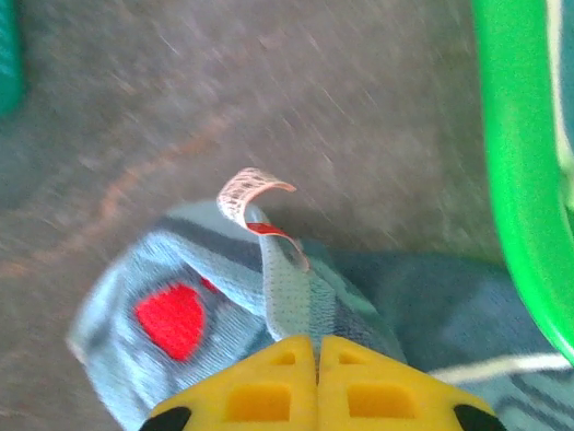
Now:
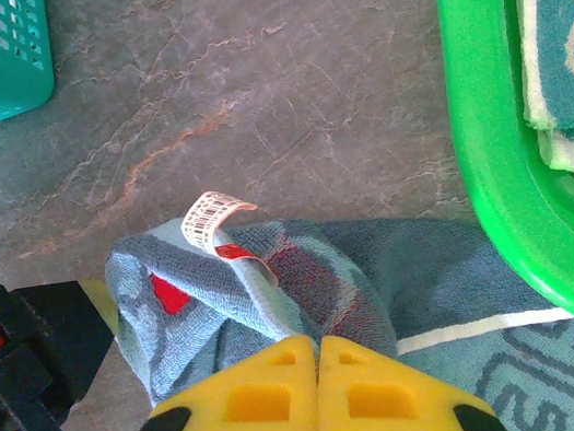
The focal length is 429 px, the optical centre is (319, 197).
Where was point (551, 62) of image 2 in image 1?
[573, 97]
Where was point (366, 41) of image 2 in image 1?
[371, 59]
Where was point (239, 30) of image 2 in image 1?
[232, 40]
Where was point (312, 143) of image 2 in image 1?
[310, 168]
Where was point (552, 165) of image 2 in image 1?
[571, 205]
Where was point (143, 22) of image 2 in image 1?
[124, 26]
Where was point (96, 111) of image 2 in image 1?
[70, 121]
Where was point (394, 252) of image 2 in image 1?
[398, 289]
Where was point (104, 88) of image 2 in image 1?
[79, 96]
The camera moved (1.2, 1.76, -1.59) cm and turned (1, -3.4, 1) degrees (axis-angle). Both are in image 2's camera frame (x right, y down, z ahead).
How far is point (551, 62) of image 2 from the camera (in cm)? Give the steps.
Same point in image 1: (573, 97)
Lens distortion: small
Corrected for the turn = (573, 97) rotated by (-1, 3.4, -1) degrees = (606, 96)
Disparity in x = 606 - 551 = 55 px
Pixels from centre = 606 - 319 = 287 px
Depth = (focal length · move right - pixels from centre · move ahead) / disparity = (429 · 1.2 - 287 · (-1.59)) / 55 = (514.8 - (-456.33)) / 55 = 971.13 / 55 = 17.7 cm
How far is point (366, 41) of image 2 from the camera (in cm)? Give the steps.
Same point in image 1: (371, 59)
Lens distortion: small
Corrected for the turn = (371, 59) rotated by (-1, 3.4, -1) degrees = (394, 65)
Disparity in x = 394 - 366 = 28 px
Pixels from centre = 394 - 319 = 75 px
Depth = (focal length · move right - pixels from centre · move ahead) / disparity = (429 · 1.2 - 75 · (-1.59)) / 28 = (514.8 - (-119.25)) / 28 = 634.05 / 28 = 22.6 cm
